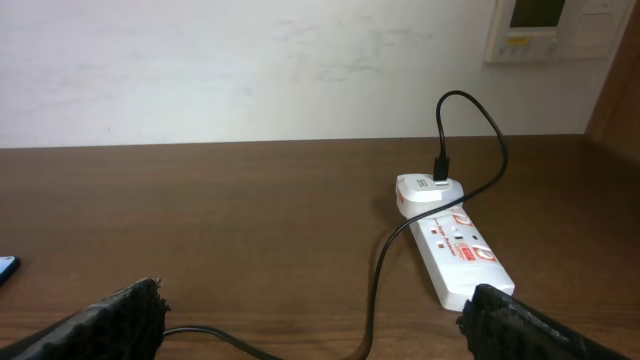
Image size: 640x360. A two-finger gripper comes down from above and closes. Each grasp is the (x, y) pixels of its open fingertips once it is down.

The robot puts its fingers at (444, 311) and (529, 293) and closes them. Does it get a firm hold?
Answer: No

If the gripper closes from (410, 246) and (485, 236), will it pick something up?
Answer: Yes

